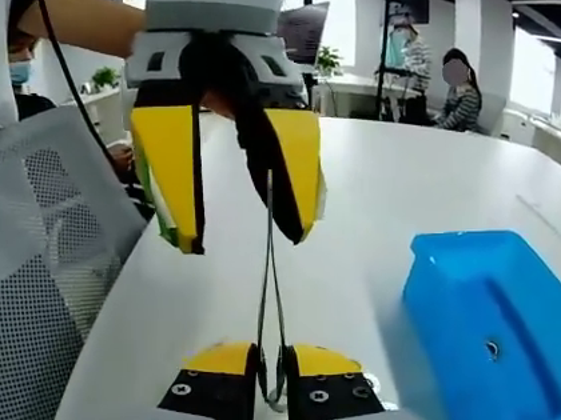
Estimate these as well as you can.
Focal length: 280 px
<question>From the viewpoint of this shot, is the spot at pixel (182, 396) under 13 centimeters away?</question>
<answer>Yes</answer>
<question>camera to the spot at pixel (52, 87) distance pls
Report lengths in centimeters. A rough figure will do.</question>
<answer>It's roughly 294 centimeters from the lens.</answer>
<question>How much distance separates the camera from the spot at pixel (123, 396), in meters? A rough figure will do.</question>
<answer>Estimated at 0.12 meters.</answer>
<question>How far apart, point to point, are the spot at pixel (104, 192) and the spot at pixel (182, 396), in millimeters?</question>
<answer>Close to 251 millimeters.</answer>
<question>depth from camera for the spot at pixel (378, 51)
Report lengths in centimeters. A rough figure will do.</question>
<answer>Looks like 381 centimeters.</answer>
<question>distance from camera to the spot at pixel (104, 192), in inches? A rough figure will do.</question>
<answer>Estimated at 10 inches.</answer>
